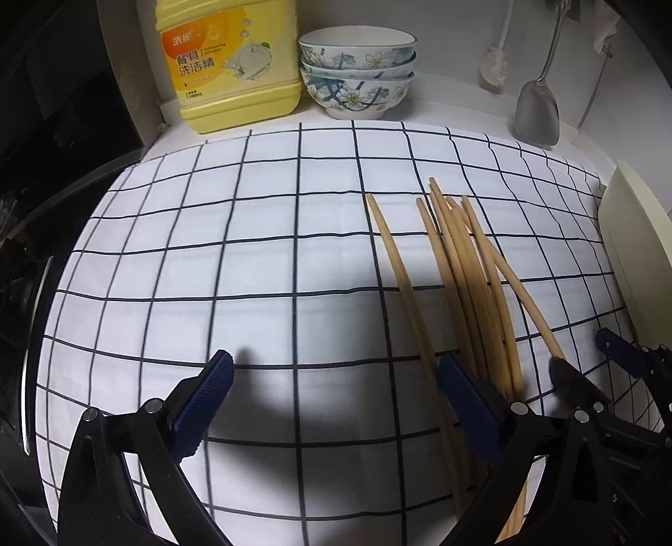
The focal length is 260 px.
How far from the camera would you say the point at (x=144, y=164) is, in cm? 19.2 cm
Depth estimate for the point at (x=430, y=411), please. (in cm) 10.6 cm
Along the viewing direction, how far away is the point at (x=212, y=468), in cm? 9.0 cm
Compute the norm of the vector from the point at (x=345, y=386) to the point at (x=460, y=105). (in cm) 39.3 cm
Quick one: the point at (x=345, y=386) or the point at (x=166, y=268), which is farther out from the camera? The point at (x=166, y=268)
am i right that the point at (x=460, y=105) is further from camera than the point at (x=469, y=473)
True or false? True
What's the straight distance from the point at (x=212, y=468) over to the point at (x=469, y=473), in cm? 12.7 cm
